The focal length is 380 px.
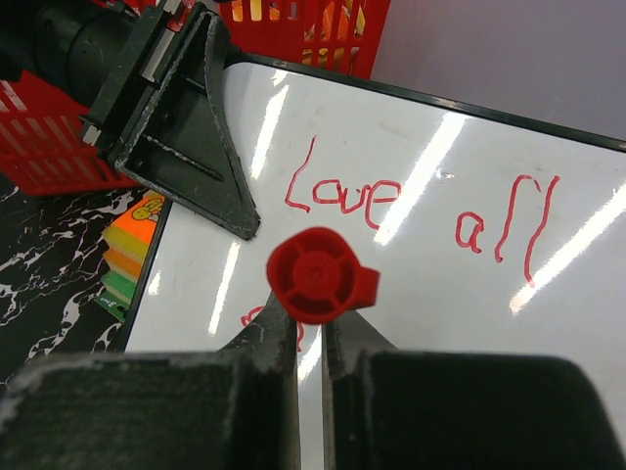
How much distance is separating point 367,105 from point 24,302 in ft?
1.17

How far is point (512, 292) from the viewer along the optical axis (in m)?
0.19

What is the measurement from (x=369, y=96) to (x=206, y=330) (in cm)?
16.3

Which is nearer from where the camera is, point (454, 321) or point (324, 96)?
point (454, 321)

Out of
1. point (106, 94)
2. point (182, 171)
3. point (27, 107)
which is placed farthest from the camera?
point (27, 107)

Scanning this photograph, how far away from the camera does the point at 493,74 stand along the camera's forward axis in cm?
51.2

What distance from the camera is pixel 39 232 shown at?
405 mm

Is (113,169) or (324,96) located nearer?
(324,96)

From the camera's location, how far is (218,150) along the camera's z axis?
213 millimetres

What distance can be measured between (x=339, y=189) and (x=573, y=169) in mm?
122

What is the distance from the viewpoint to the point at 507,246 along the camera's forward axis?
194 millimetres

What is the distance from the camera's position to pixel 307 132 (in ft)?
0.73

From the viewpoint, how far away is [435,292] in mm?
196

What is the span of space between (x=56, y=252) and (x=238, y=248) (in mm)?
277

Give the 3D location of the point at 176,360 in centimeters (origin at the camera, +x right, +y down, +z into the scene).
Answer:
(-1.3, 1.1, 3.4)

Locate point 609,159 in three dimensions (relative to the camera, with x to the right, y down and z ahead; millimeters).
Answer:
(151, -41, 195)

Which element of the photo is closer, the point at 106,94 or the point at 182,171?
the point at 106,94

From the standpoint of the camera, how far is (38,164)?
0.39 m

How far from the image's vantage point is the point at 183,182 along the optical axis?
0.710 feet

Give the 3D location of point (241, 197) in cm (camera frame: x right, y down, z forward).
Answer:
(-4.2, -2.3, 21.4)

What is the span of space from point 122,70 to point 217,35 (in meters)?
0.05

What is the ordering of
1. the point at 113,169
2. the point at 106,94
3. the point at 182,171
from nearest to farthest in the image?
the point at 106,94
the point at 182,171
the point at 113,169

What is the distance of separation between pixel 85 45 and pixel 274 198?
5.12 inches
